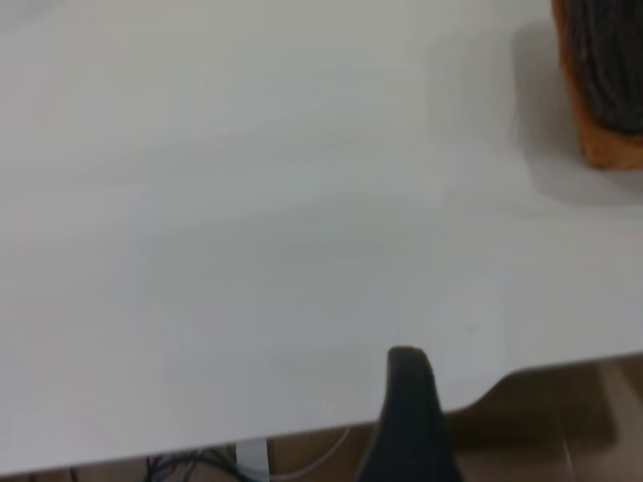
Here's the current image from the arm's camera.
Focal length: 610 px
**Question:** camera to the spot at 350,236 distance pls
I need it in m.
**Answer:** 0.546 m.

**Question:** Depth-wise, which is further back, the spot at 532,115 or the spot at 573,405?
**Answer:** The spot at 573,405.

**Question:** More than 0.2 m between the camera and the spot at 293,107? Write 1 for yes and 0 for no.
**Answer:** 1

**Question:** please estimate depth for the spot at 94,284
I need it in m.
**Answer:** 0.539 m.

